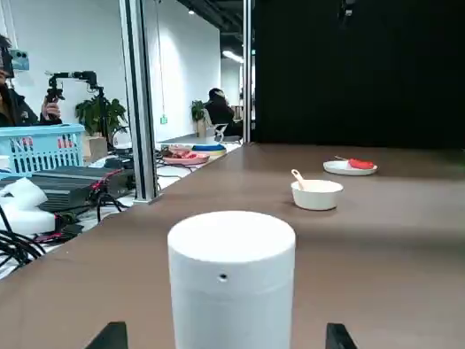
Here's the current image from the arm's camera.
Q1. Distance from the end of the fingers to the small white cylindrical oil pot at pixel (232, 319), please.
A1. About 0.7 inches from the small white cylindrical oil pot at pixel (232, 319).

